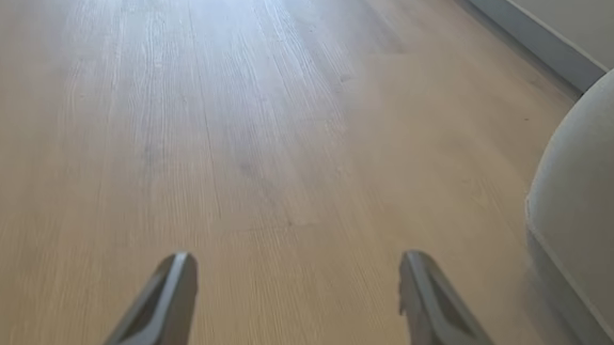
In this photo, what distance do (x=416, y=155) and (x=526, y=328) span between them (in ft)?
1.302

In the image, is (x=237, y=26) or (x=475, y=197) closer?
(x=475, y=197)

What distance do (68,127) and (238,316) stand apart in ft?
1.789

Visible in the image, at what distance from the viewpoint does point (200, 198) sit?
84.1 cm

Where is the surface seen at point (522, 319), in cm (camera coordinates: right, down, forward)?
(28.7, 19.7, 68.3)

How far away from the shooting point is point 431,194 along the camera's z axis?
886 mm

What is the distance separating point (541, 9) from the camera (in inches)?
48.67

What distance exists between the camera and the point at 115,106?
1.050m

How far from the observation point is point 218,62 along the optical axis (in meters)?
1.224

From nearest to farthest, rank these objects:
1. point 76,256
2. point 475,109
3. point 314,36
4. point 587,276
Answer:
1. point 587,276
2. point 76,256
3. point 475,109
4. point 314,36

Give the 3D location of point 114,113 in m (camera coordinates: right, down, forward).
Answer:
(-0.373, -0.112, 1.030)

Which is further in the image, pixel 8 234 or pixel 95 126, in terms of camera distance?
pixel 95 126

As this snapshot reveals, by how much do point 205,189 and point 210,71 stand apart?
424mm

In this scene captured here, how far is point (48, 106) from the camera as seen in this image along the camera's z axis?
3.398 ft

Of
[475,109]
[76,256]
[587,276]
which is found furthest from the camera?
[475,109]

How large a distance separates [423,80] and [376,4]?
481mm

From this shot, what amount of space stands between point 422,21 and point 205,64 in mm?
658

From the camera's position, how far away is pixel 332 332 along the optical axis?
648mm

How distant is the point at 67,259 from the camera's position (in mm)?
720

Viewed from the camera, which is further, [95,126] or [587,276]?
[95,126]

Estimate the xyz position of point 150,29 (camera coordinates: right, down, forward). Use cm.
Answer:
(-39.8, -36.1, 135.8)

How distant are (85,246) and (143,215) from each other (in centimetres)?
9.6

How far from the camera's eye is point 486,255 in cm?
77.9
